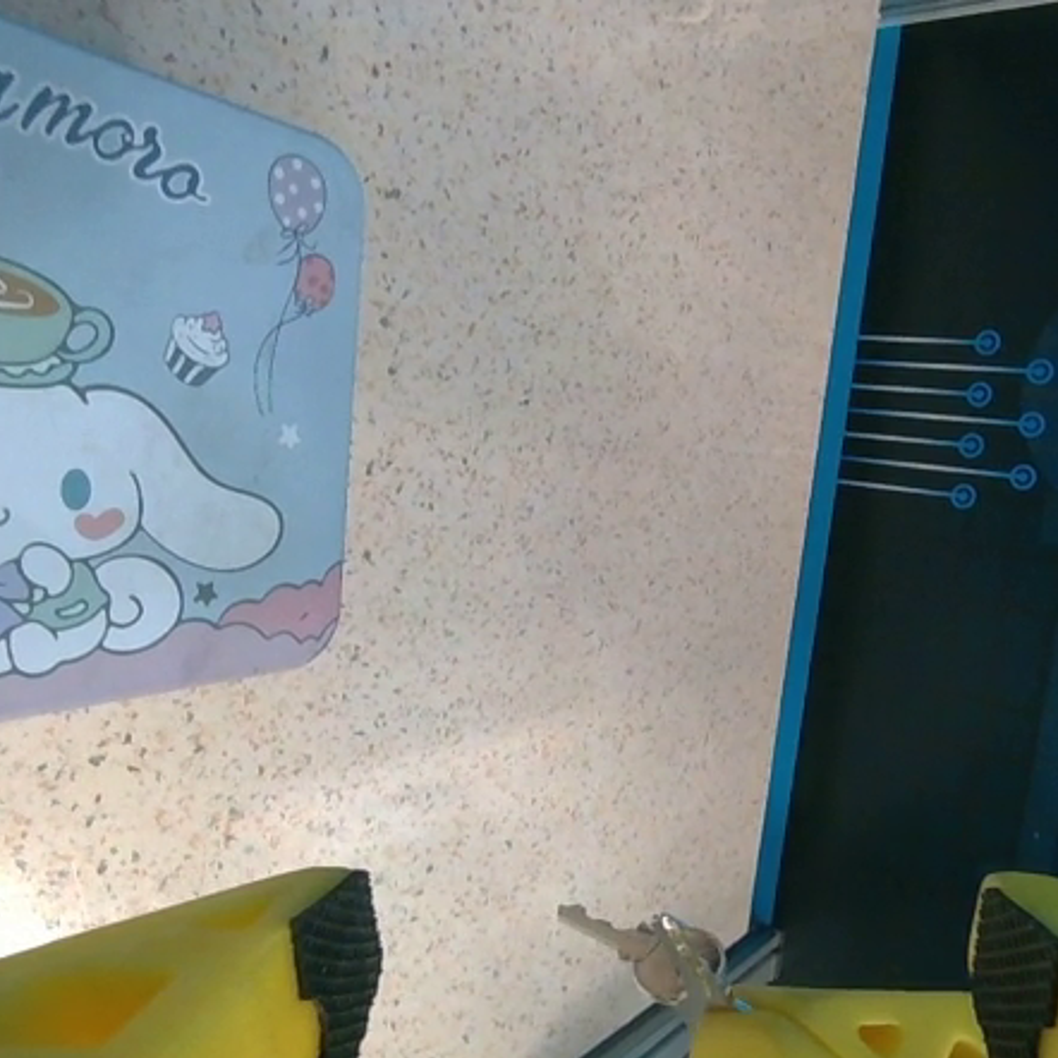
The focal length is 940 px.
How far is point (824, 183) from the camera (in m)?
0.609
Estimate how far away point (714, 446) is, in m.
0.544
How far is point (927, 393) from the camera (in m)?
0.693
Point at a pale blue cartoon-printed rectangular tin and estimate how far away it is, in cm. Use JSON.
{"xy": [125, 252], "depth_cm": 18.4}
